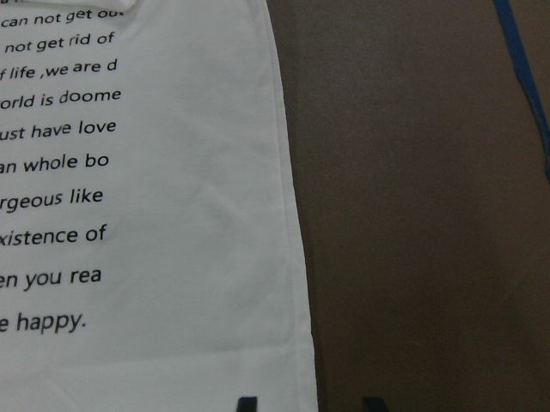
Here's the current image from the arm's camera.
1. What depth would a depth sensor at the camera report for the point at (463,396)? Roughly is fine. Reply in plain English.
It's 0.18m away.
2. How much distance lies between the point at (471,256) and the point at (368,235), point to point? Roughly is fine. Reply in plain English.
Estimated: 0.05m.
3. what is distance between the point at (142,168) and the point at (463,396)
Roughly is fine. Reply in plain English.
Best guess: 0.20m.
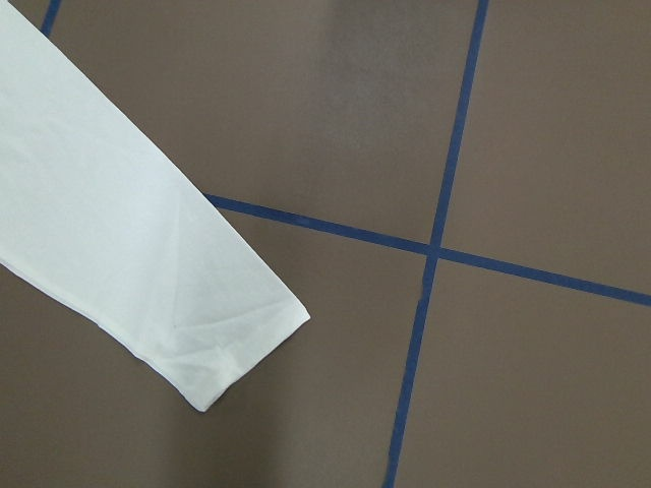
4. What depth would a depth sensor at the camera report for the point at (121,453)? Roughly is fine. Reply in plain English.
It's 0.39m away.
5. How much distance lies between the point at (591,227) and the point at (211,37), point to point? Roughly is fine. Reply in plain English.
Estimated: 0.40m.
6. what is distance between the point at (389,342) and the point at (293,216)
Roughly is fine. Reply in plain English.
Best guess: 0.14m.
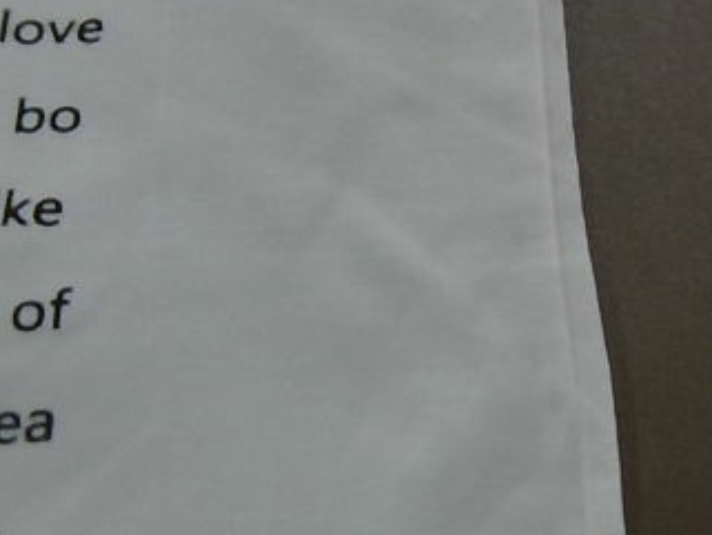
7. What depth would a depth sensor at the camera report for the point at (466,318)? Roughly is fine. Reply in plain English.
It's 0.20m away.
8. How much distance lies between the point at (32,178) and the point at (380,78), point to point? Roughly is fine. Reply in plain English.
Estimated: 0.08m.
9. what is distance between the point at (633,265) and the point at (511,429)
Roughly is fine. Reply in plain English.
Best guess: 0.04m.
